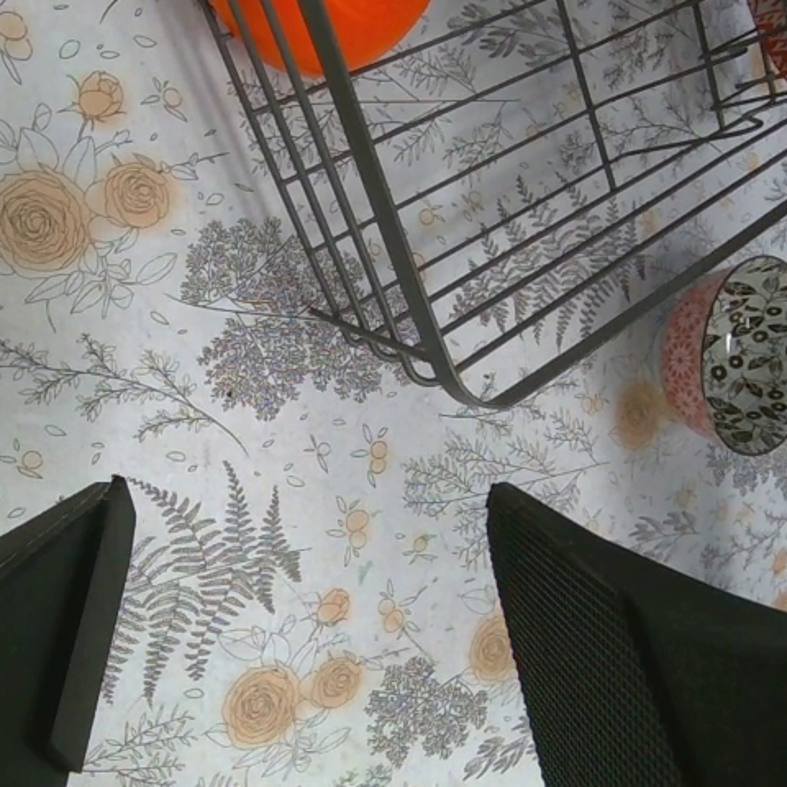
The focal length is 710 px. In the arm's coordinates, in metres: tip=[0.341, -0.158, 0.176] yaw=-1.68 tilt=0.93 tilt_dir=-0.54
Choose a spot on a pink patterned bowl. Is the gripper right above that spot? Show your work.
Pink patterned bowl: at (743, 328)
Spot straight below the gripper: (116, 426)
Gap right in the picture ≈ 0.394 m
Gap up in the picture ≈ 0.050 m
Picture right, in the arm's axes = (cos(yaw), sin(yaw)) = (cos(-1.68), sin(-1.68)) = (-0.109, -0.994)
Picture up, in the arm's axes = (-sin(yaw), cos(yaw)) = (0.994, -0.109)
Move = gap right * picture right + gap up * picture up = 0.394 * (-0.109, -0.994) + 0.050 * (0.994, -0.109) = (0.007, -0.397) m
Target = tip + move = (0.341, -0.158) + (0.007, -0.397) = (0.348, -0.555) m
Length of the move = sqrt(0.007^2 + (-0.397)^2) = 0.397 m
Lined up (within 0.02 m)? 0.397 >= 0.02, so no
